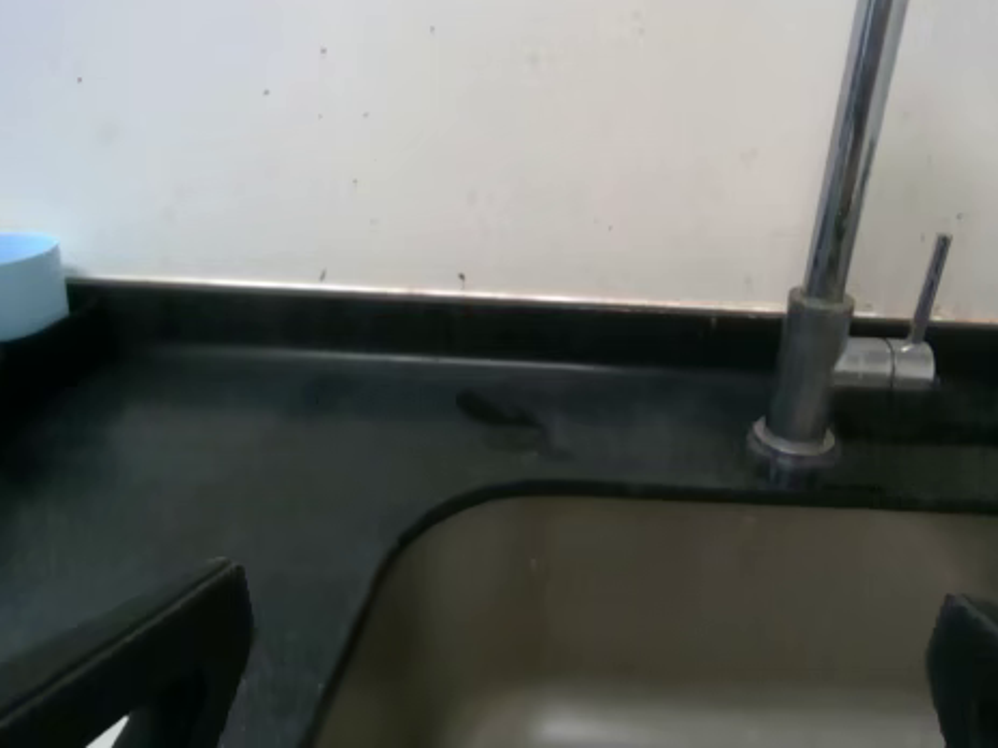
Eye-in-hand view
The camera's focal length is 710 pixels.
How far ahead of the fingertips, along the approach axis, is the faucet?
28.9 centimeters
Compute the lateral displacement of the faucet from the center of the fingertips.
13.2 centimeters to the right
